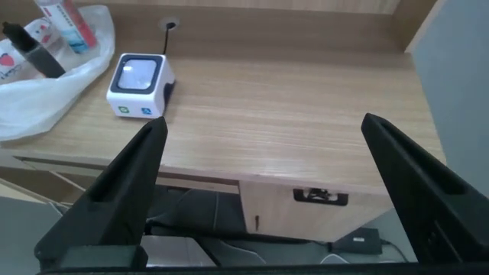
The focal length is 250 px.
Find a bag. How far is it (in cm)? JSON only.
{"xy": [36, 99], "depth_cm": 44.3}
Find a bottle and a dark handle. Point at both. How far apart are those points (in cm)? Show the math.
Bottle: pixel (36, 54), depth ≈ 46.2 cm
Dark handle: pixel (319, 197), depth ≈ 47.5 cm
Difference in the image plane ≈ 59.4 cm
Depth difference = 47.5 - 46.2 = 1.3 cm
Total distance = √(difference in the image plane² + depth difference²) = √(59.4² + 1.3²) = 59.4 cm
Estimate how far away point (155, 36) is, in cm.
63.0
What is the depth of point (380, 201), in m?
0.484
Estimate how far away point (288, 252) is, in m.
0.995
